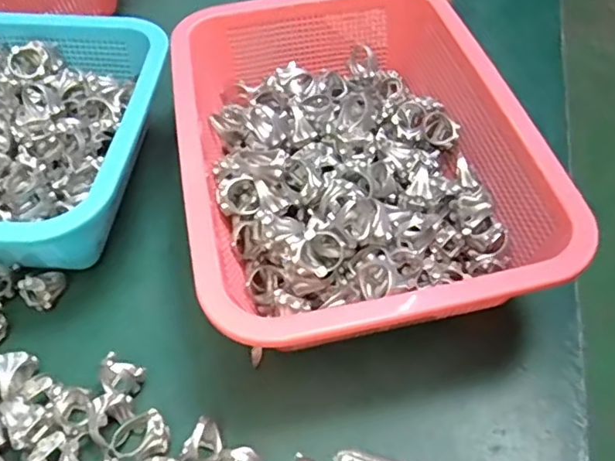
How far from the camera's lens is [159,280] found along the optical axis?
348 millimetres

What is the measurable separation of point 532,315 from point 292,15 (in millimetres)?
268

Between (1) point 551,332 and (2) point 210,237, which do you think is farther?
(1) point 551,332

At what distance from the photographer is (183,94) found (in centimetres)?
34.5

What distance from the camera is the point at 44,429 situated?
0.292 meters

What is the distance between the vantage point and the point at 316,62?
44.5cm

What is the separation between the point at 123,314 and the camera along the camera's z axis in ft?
1.113

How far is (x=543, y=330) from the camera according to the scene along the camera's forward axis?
32.1cm

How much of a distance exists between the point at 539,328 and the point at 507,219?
0.210 ft

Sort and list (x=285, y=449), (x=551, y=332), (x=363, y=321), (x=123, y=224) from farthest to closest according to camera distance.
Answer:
(x=123, y=224) > (x=551, y=332) > (x=285, y=449) > (x=363, y=321)

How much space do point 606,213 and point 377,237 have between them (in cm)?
126.9

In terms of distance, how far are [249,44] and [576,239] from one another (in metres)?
0.271

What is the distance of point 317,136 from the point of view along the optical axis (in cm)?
34.7

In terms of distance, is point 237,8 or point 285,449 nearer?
point 285,449

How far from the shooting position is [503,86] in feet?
1.115

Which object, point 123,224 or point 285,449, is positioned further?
point 123,224

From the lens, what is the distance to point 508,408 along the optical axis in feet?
0.971

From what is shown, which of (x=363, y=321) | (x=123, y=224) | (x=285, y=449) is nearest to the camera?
(x=363, y=321)

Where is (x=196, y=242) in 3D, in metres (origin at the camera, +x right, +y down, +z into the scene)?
(-0.053, 0.006, 0.277)

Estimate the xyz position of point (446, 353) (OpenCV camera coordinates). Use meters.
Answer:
(0.075, 0.066, 0.309)

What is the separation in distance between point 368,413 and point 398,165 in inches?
5.39

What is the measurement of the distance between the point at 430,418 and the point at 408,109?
0.209 m

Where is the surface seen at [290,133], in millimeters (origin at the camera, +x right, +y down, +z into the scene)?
(-10, -57, 337)
